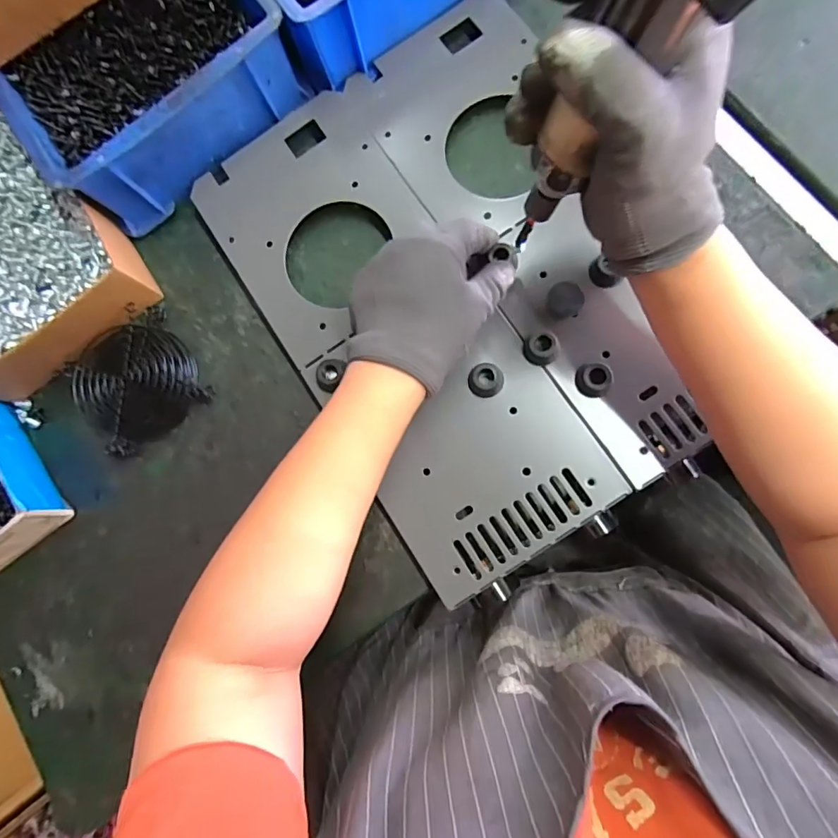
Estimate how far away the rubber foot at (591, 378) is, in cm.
34.1
